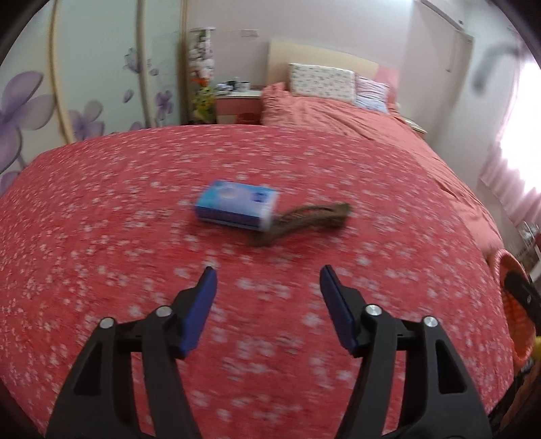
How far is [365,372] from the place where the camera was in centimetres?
4.5

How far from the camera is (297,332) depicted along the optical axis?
0.137 m

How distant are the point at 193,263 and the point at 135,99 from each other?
1.388 meters

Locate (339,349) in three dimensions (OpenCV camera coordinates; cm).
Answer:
(5.3, 9.6, 12.8)

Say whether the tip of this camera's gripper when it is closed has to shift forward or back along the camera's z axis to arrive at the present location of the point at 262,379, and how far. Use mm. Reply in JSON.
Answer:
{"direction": "back", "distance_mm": 20}

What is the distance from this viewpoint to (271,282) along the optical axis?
0.165 metres

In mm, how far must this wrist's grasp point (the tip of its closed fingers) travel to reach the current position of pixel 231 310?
46

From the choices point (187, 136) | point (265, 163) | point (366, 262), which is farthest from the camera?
point (187, 136)

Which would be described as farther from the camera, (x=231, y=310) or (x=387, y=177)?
(x=387, y=177)

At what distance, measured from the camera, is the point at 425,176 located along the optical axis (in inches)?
13.27

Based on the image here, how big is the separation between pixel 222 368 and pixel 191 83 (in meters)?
2.179

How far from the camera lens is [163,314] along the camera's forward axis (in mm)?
69

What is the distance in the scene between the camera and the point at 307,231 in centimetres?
20.7

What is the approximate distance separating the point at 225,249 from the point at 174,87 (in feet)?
6.502

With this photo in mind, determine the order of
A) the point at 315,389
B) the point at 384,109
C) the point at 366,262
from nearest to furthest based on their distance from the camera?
1. the point at 315,389
2. the point at 366,262
3. the point at 384,109

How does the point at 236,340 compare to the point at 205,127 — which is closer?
the point at 236,340

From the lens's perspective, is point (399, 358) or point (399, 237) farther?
point (399, 237)

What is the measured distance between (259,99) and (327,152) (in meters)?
1.536

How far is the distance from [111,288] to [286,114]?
128.1 centimetres

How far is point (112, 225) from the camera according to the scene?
0.185 m

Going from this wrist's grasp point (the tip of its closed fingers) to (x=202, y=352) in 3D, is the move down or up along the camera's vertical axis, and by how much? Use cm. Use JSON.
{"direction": "down", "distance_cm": 5.7}

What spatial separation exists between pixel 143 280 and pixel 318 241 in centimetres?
16.7

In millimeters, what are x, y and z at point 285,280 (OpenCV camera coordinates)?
(13, 49, 167)

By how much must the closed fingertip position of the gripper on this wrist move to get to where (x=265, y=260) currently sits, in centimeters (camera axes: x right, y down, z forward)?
(-0.3, -0.1, 4.9)

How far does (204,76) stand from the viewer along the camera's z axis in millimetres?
1505

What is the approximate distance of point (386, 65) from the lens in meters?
1.503

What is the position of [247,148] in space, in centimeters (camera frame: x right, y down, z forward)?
(-3.5, -11.7, 31.7)
